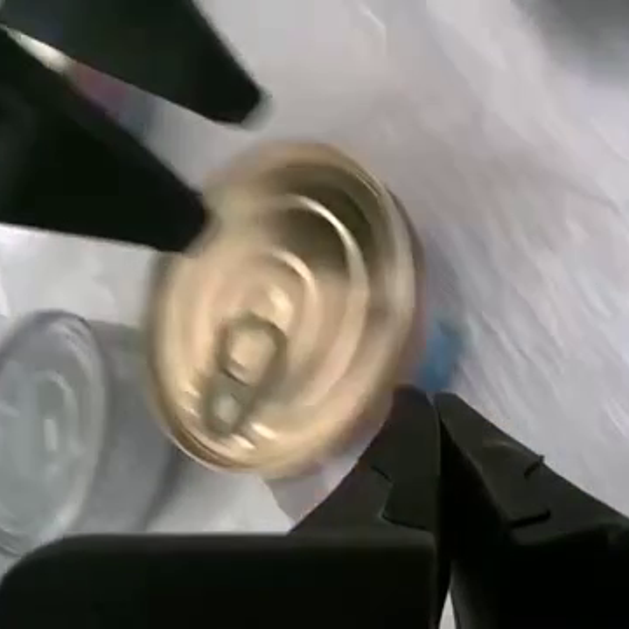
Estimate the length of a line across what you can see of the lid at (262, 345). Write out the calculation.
Physical size ~ 8.1 cm
Endpoints: (193, 453), (371, 176)
Apparent size = sqrt((371 - 193)**2 + (453 - 176)**2) = 329 px
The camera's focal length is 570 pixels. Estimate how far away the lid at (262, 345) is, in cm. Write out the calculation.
Distance from the camera = focal length * physical size / apparent size = 570 * 8.1 / 329 = 14.0 cm
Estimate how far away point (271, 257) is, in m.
0.14
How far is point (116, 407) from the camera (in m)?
0.19
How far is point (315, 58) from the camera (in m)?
0.21
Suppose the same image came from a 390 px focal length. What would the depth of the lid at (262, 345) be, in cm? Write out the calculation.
Distance from the camera = focal length * physical size / apparent size = 390 * 8.1 / 329 = 9.6 cm
